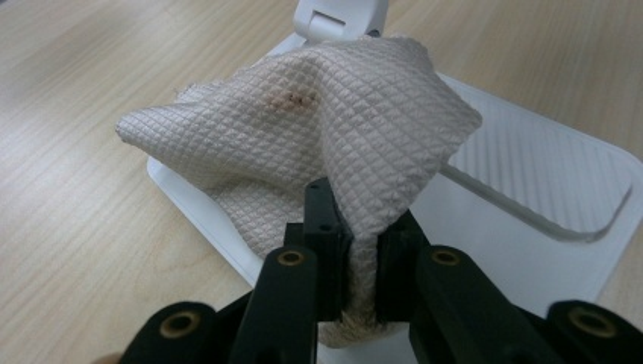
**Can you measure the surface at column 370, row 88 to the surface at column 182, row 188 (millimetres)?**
approx. 111 millimetres

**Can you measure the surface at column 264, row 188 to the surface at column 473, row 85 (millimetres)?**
approx. 121 millimetres

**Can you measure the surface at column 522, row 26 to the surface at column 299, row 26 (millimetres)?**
approx. 134 millimetres

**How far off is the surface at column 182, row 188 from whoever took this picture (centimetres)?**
approx. 15.8 centimetres

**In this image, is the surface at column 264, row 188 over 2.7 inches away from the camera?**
yes

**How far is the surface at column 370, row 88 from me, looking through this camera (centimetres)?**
approx. 8.4 centimetres

